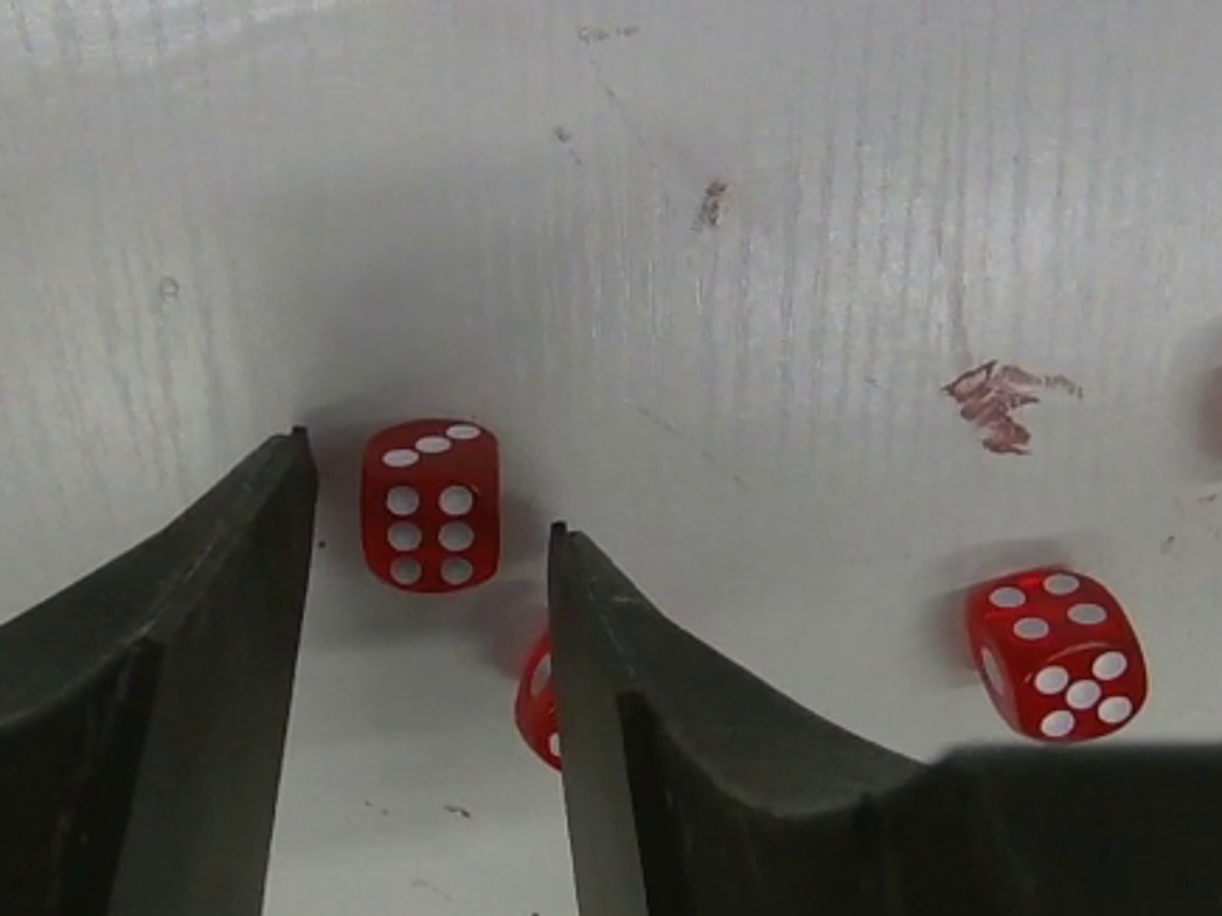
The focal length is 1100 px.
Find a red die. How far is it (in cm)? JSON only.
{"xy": [1057, 656], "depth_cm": 14.5}
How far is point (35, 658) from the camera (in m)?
0.08
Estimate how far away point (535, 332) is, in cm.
14.5
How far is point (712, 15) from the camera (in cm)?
12.9
